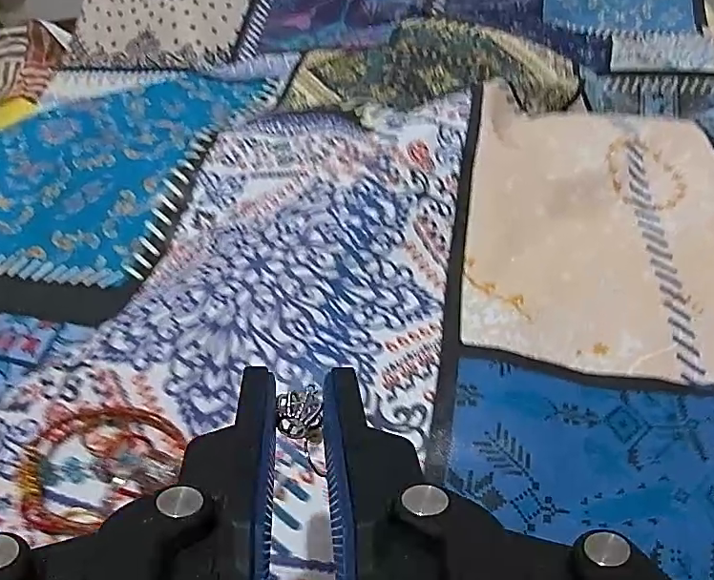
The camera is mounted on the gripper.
**Question:** At what distance from the camera does the spot at x=408, y=154 appear? Measure in metres. Return JSON.
**Answer:** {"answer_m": 0.276}

**Question:** Is the spot at x=619, y=90 less than 0.9 meters from the camera? Return JSON.
**Answer:** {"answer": true}

**Question:** Which has more distance from the camera: the spot at x=338, y=228 or the spot at x=497, y=346? Return JSON.
**Answer:** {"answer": "spot at x=338, y=228"}

**Question:** Work out how far the spot at x=338, y=228 is from the spot at x=497, y=346. Measure in metres. Return JSON.
**Answer:** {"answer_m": 0.082}

**Question:** Which is closer to the camera if you compare the spot at x=675, y=255 and the spot at x=200, y=350? Return JSON.
**Answer:** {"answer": "spot at x=200, y=350"}

**Question:** What's the depth to the spot at x=697, y=445? Measure in metres. Return JSON.
**Answer:** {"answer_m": 0.179}

